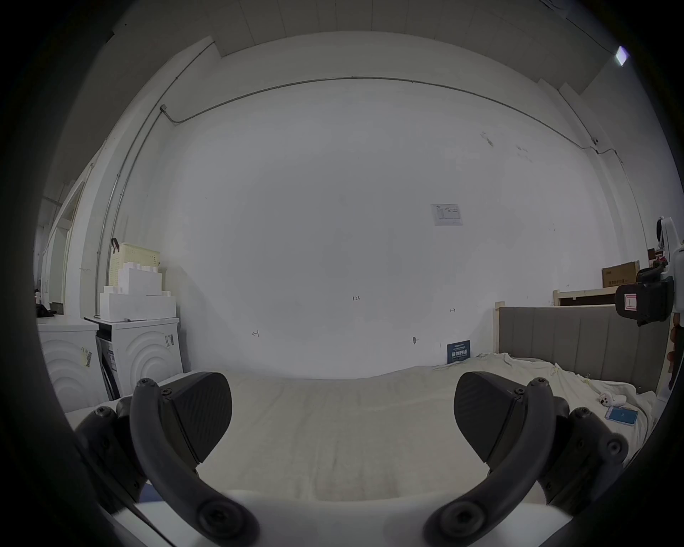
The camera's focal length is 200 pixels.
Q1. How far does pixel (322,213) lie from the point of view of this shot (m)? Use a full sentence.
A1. The range from the camera to pixel (322,213) is 1.256 m.

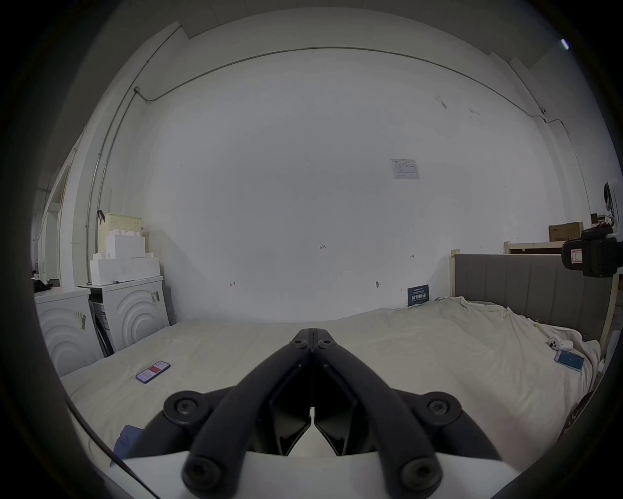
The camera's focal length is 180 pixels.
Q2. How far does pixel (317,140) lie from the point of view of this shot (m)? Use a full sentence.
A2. The range from the camera to pixel (317,140) is 1.188 m.

